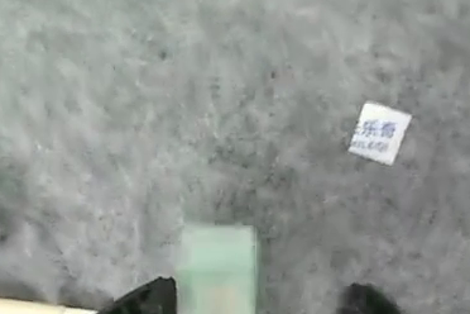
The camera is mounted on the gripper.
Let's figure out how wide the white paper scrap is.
I'd put it at 1.2 centimeters.
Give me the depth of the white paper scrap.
Looks like 14.7 centimeters.
